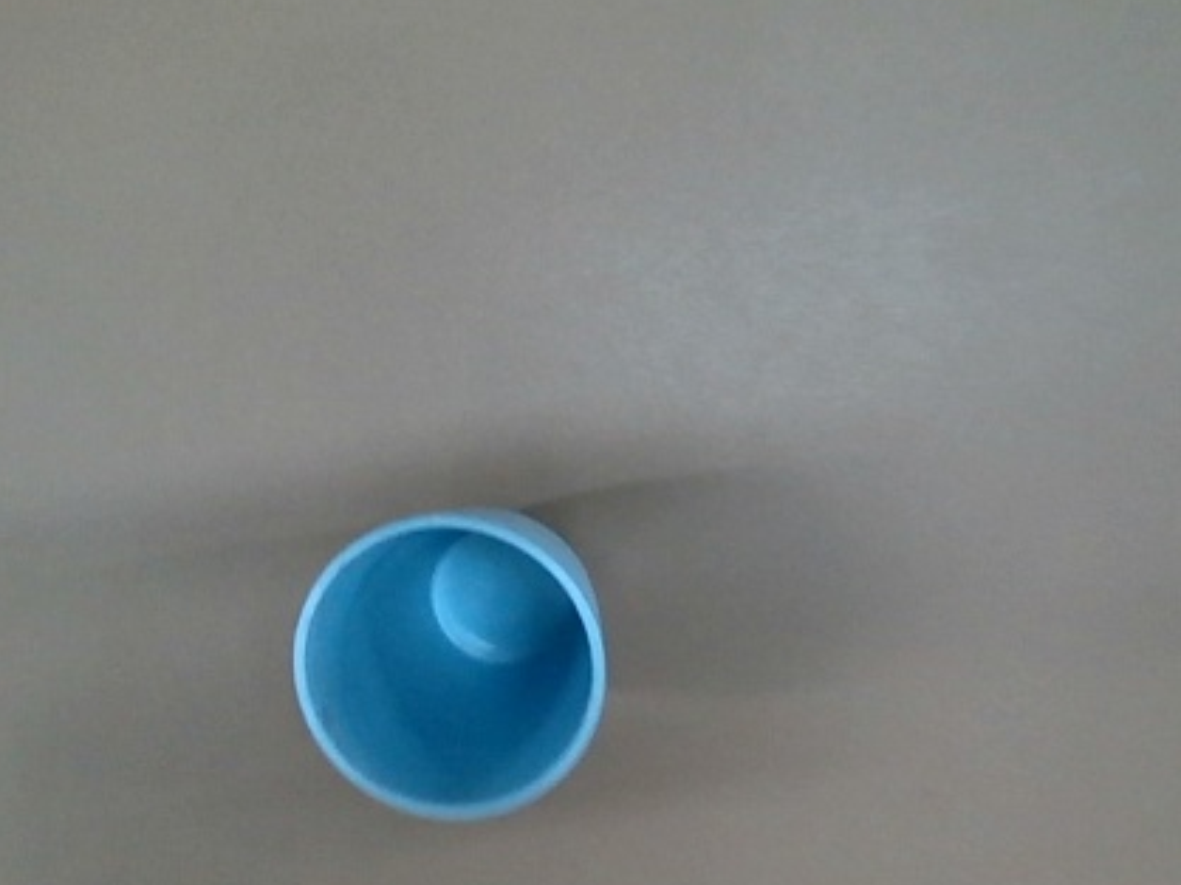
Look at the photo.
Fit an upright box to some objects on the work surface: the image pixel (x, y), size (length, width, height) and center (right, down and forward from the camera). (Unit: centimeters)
- blue plastic cup: [450, 665], [7.7, 7.4, 10.3], [-3.4, 5.7, 32.4] cm

